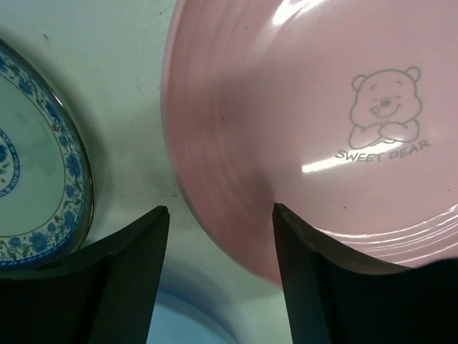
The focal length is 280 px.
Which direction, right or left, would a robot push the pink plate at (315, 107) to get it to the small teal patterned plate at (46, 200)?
Left

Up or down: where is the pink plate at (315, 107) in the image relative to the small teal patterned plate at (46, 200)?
Up

